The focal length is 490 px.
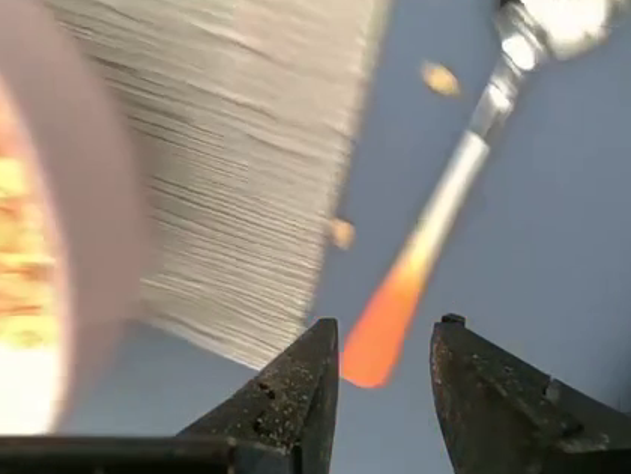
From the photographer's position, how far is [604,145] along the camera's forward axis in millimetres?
150

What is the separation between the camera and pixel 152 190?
7.68 inches

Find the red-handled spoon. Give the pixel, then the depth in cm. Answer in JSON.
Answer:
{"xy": [454, 205], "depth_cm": 16.8}

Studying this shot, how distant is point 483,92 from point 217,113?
0.304 feet

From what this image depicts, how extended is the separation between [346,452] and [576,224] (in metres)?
0.134

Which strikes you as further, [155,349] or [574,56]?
[155,349]

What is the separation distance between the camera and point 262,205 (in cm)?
18.6

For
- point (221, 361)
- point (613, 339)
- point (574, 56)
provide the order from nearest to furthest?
point (574, 56)
point (613, 339)
point (221, 361)

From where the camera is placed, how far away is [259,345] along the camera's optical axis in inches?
8.10

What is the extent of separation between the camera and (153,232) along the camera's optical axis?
20.1 centimetres

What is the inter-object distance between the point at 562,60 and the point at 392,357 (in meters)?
0.120

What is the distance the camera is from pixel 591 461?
48 mm

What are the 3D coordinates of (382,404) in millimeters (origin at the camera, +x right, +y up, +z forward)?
(28, -69, 199)

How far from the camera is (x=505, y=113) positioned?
15.5cm

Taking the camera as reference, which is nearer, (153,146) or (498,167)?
(498,167)

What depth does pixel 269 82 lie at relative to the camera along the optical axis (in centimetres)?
17.2

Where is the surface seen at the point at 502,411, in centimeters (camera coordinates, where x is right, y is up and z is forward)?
(2.6, -2.5, 6.7)

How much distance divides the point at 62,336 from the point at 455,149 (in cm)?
13.0
